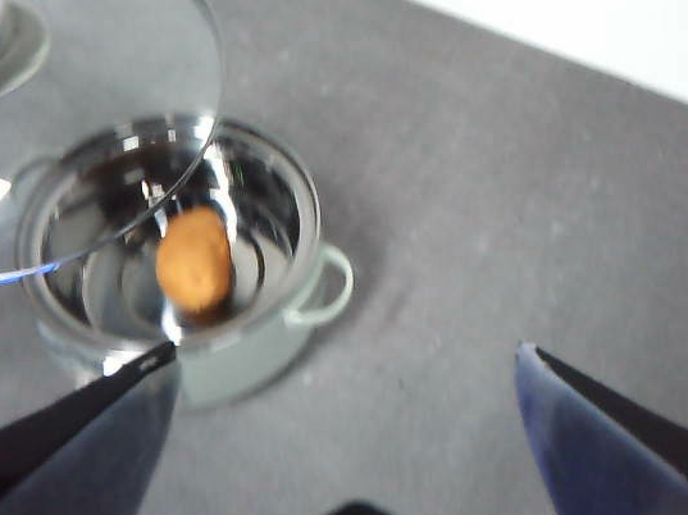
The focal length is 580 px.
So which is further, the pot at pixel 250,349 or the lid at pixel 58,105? The lid is further away.
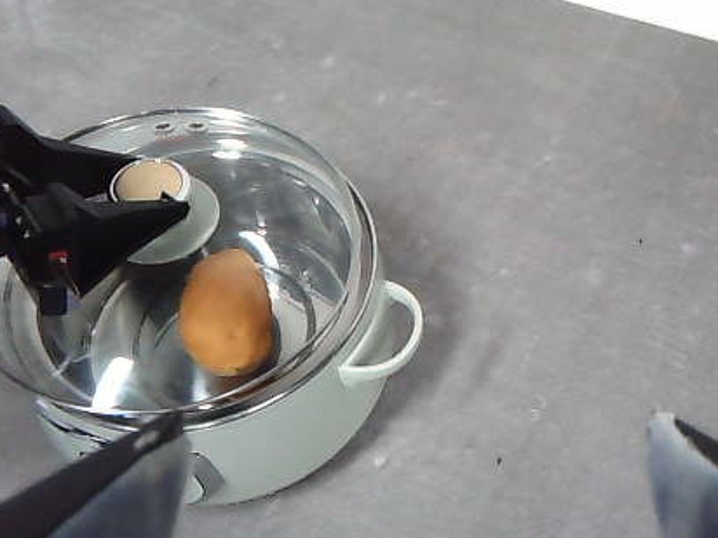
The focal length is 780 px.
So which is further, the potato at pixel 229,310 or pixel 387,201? Pixel 387,201 is further away.
